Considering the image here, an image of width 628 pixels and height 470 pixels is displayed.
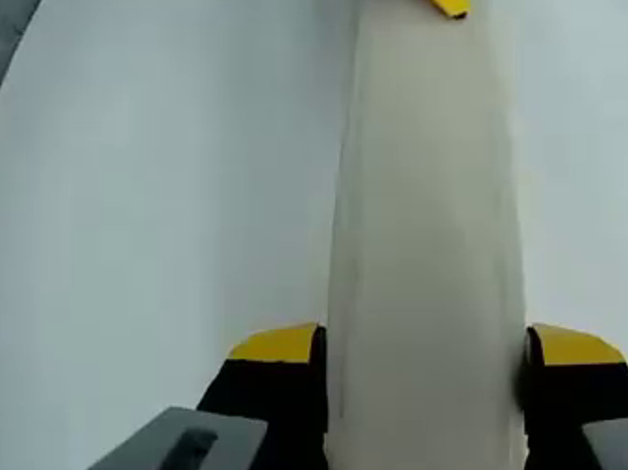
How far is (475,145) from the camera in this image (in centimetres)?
10.7

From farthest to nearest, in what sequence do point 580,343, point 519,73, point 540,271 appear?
point 519,73 > point 540,271 > point 580,343

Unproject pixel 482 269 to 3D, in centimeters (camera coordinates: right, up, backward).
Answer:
(4.4, -1.0, -9.8)

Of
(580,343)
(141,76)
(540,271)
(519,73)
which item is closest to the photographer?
(580,343)

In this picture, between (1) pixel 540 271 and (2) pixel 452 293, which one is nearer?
(2) pixel 452 293

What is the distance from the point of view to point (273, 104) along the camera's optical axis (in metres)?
0.188

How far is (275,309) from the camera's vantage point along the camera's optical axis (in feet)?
0.525

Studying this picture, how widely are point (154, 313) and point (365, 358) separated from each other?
0.108m

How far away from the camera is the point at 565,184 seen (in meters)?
0.159

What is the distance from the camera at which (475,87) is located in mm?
112

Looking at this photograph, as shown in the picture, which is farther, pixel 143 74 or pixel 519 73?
pixel 143 74

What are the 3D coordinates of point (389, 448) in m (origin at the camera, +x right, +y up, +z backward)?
(0.015, -0.056, -0.089)

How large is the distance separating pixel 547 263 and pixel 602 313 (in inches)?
1.48

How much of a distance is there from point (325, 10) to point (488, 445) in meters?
0.227

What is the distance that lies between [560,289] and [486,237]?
0.079 metres

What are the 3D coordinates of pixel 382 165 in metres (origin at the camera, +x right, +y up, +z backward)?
(0.020, 0.020, -0.112)

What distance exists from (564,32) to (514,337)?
0.209 m

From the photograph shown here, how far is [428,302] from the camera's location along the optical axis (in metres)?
0.099

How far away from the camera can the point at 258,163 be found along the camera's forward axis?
0.589 feet

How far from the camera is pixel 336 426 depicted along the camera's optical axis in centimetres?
9.5

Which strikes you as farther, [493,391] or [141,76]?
[141,76]

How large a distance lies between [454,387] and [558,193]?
12.0 cm

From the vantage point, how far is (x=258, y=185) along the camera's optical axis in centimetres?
17.7
